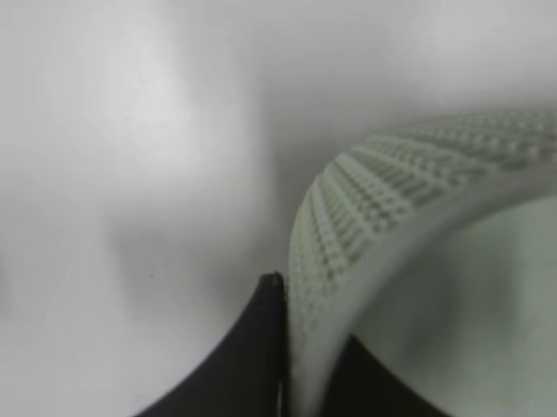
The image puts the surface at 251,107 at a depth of 154 mm.
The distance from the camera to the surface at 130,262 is 166 mm.
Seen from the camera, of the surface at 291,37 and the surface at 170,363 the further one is the surface at 170,363.
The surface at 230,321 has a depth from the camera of 176 mm.
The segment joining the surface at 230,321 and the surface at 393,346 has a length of 65 mm.
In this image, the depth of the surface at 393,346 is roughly 165 mm.
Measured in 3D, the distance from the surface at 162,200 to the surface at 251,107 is 48 mm.
